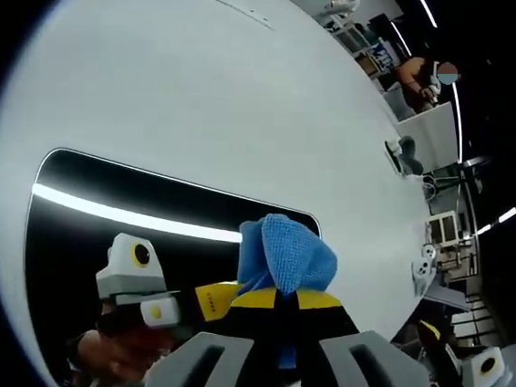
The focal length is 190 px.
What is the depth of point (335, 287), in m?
0.193
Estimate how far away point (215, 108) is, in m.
0.143
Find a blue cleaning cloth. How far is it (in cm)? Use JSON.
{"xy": [283, 256], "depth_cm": 11.9}
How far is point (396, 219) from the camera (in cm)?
40.7
